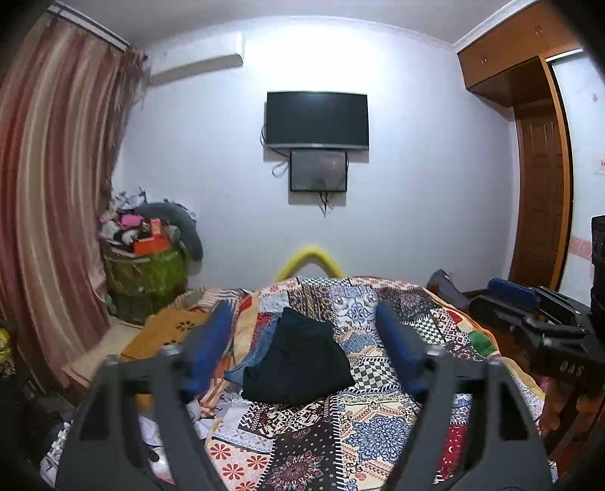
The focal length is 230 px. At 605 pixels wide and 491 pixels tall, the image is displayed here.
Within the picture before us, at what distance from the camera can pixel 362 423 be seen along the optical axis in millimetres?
319

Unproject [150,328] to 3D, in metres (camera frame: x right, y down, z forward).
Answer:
(-0.592, 0.327, 0.711)

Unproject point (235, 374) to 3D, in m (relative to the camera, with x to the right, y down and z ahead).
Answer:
(-0.181, 0.345, 0.521)

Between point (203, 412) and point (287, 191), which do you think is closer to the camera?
point (203, 412)

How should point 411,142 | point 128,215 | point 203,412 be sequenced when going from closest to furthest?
point 203,412 → point 128,215 → point 411,142

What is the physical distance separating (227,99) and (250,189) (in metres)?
0.748

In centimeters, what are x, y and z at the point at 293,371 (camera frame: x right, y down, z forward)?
(-2.8, 34.0, 55.1)

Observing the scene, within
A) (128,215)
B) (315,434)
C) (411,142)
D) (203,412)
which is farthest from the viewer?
(411,142)

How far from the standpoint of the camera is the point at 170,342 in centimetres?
65.9

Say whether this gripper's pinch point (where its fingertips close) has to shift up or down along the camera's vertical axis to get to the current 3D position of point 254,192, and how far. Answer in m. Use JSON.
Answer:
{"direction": "up", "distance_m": 0.402}

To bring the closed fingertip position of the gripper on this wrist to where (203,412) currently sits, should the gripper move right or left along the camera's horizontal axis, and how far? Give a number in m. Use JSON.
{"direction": "left", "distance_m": 0.269}

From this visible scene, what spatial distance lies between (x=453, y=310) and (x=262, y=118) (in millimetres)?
1642

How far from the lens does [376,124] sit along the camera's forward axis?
59.30 inches

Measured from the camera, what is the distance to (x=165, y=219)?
1422 mm

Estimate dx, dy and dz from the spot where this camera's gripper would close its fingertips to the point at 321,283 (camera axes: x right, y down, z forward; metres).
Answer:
(0.075, 0.141, 0.868)

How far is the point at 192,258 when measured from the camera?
1660mm

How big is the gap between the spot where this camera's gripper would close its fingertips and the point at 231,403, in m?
0.474

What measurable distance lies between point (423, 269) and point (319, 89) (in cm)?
167.2

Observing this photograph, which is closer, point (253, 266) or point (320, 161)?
point (320, 161)

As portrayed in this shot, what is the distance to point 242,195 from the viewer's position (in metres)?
1.628

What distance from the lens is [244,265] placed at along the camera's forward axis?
5.747 ft

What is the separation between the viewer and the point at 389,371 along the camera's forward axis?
496mm

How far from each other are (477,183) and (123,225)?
2845 millimetres

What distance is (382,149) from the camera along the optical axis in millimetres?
1552

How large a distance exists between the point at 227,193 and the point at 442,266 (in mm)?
1884

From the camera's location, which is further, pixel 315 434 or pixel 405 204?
pixel 405 204

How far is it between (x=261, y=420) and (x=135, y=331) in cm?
88.5
